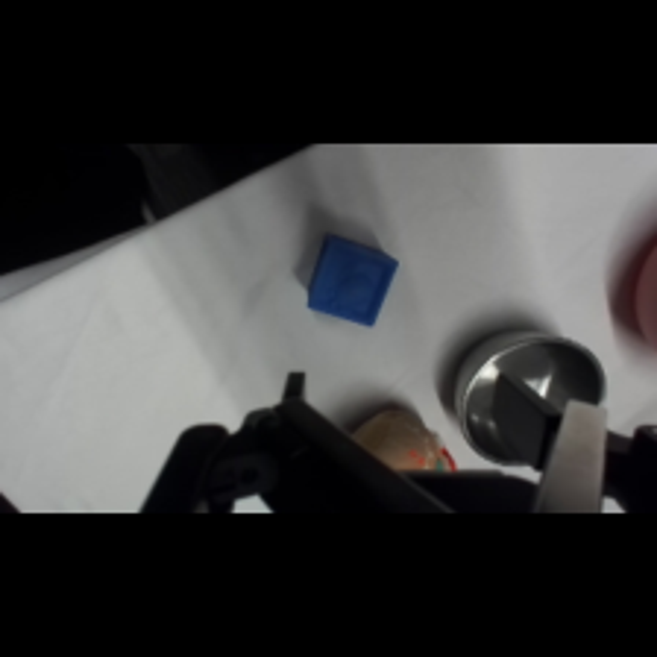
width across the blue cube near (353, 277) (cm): 5.9
